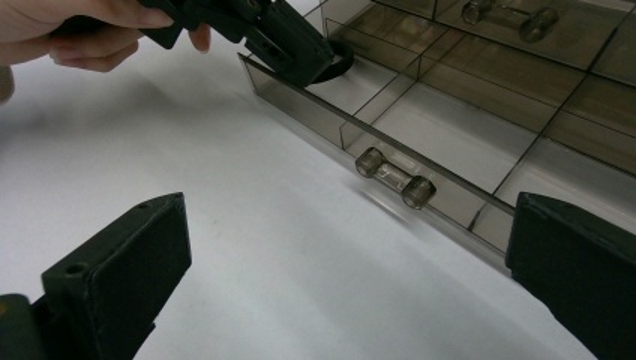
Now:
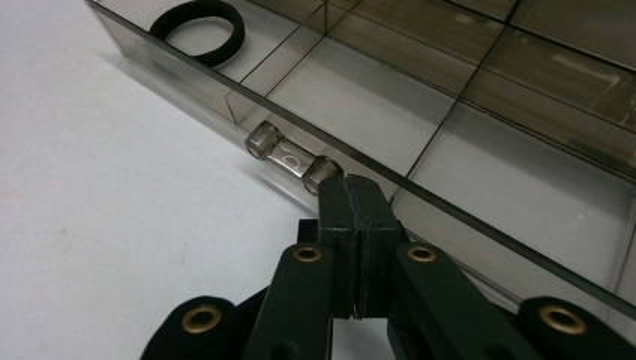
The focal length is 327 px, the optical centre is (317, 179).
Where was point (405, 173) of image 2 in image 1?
[491, 192]
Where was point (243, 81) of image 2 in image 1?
[356, 114]
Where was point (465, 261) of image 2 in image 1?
hidden
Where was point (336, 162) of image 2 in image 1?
[431, 182]
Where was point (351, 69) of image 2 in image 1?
[440, 108]
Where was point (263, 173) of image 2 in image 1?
[365, 189]
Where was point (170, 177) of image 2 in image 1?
[292, 187]
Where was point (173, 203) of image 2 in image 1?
[295, 207]
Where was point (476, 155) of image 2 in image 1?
[557, 184]
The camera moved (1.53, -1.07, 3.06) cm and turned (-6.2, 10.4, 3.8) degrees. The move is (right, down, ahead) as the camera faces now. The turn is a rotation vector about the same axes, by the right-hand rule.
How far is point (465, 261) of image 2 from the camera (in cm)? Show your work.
Match in image 1: hidden, so can't triangulate
Estimated depth: about 9.6 cm
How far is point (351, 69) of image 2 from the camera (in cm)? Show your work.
Match in image 1: (440, 108)
Lens distortion: small
Without the rotation = (440, 108) rotated by (6.2, -10.4, -3.8) degrees = (373, 68)
Shift in x = 373 - 351 = 22 px
Pixels from centre = 373 - 317 = 56 px
Depth = (focal length * move right - pixels from centre * move ahead) / shift = (327 * 1.53 - 56 * 3.06) / 22 = (500.31 - 171.36) / 22 = 328.95 / 22 = 15.0 cm
